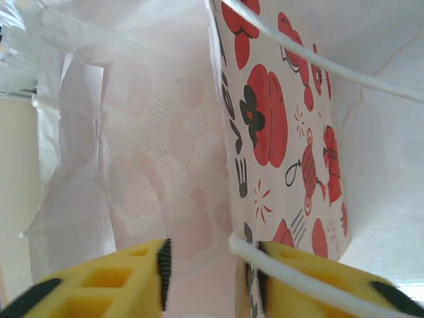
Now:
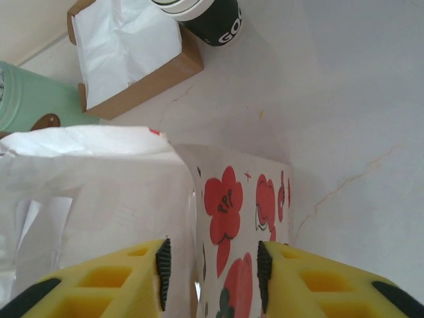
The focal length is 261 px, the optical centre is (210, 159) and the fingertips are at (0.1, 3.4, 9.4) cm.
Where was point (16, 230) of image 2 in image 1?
[55, 74]
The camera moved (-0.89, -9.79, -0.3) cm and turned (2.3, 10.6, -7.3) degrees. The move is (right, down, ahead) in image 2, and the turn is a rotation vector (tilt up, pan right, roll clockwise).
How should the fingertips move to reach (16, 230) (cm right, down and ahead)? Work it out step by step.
Match in image 1: (55, 74)
Lens distortion: small
Corrected for the turn = (55, 74) rotated by (-2.3, -10.6, 7.3) degrees = (-2, 50)
Disparity in y = 50 - 230 = -180 px
Pixels from centre = 50 - 159 = -109 px
Depth = (focal length × move down - pixels from centre × move ahead) / disparity = (261 × (-9.79) - (-109) × (-0.3)) / (-180) = (-2555.19 - 32.7) / (-180) = -2587.89 / (-180) = 14.4 cm
Right of the camera = (x - centre x) × depth / focal length = (16 - 210) × 14.4 / 261 = -10.7 cm
Down from the camera = (y - centre y) × depth / focal length = (230 - 159) × 14.4 / 261 = 3.9 cm
From the fingertips = (right, down, depth) - fingertips = (-10.7, 3.9, 14.4) - (0.1, 3.4, 9.4) = (-10.8, 0.5, 5.0) cm
Would the fingertips close on that exact spot? no
